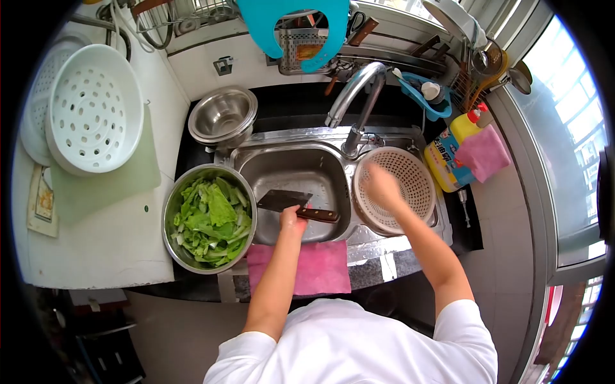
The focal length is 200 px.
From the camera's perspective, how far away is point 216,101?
525 mm

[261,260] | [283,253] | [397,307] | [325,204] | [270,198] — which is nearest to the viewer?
[283,253]

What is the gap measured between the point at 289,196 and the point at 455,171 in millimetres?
553

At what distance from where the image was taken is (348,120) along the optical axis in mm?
678

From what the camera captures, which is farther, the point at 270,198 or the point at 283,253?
the point at 270,198

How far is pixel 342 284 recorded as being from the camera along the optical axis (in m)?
0.507

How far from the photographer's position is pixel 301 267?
520 mm

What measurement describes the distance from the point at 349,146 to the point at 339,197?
8.25 inches

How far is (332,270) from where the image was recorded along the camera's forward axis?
0.518 metres

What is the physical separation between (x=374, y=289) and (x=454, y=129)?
2.991ft

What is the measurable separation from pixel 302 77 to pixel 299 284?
0.672 metres

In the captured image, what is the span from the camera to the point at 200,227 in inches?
17.11

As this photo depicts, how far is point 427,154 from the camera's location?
24.76 inches

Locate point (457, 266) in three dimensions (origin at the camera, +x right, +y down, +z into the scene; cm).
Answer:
(26.4, 13.0, 27.1)

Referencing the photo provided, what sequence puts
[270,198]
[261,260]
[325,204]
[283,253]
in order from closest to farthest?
1. [283,253]
2. [261,260]
3. [270,198]
4. [325,204]

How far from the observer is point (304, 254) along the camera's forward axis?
0.533m

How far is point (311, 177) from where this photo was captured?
2.464ft

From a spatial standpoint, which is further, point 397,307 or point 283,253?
point 397,307

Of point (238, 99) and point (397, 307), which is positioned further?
point (397, 307)

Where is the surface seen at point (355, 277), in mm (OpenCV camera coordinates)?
(121, 238, 523)

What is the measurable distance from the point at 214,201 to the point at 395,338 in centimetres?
50.2

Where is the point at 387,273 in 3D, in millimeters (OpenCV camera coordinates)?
(224, 237, 532)

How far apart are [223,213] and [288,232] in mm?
182
